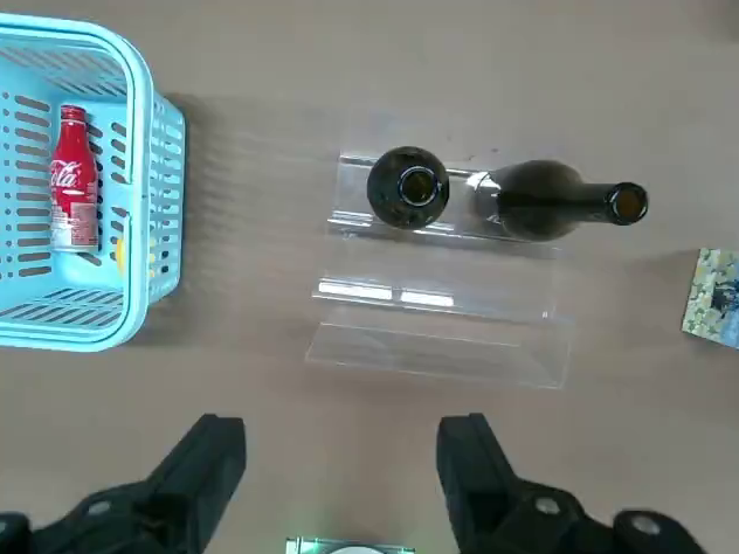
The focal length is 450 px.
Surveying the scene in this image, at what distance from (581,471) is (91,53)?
81.6 cm

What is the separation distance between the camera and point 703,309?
603 mm

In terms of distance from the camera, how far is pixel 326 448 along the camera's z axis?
66.7 centimetres

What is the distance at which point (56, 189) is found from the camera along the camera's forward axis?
0.570 meters

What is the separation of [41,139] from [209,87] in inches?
8.82

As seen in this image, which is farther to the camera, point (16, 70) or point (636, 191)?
point (16, 70)

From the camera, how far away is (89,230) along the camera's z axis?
1.954 feet

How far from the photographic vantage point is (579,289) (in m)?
0.631

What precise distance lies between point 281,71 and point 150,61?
0.572 feet

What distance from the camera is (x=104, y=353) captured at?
2.140ft

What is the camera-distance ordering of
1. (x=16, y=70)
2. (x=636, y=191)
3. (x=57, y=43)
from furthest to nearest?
(x=16, y=70)
(x=57, y=43)
(x=636, y=191)

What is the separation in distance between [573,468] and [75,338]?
26.78 inches

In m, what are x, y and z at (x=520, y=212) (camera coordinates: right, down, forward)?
(0.148, -0.063, 0.439)

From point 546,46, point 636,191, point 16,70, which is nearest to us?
point 636,191

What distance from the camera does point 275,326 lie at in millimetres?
643

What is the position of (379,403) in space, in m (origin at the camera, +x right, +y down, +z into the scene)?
(0.015, 0.185, 0.657)

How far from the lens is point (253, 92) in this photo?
602 mm

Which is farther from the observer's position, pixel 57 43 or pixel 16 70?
pixel 16 70

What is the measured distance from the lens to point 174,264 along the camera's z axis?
0.613 metres

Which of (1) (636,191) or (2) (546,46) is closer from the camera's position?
(1) (636,191)

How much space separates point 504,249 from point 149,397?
1.821 ft

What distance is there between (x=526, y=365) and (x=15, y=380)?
0.744 metres

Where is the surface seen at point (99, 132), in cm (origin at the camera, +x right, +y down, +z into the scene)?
(-36.3, -19.5, 60.9)
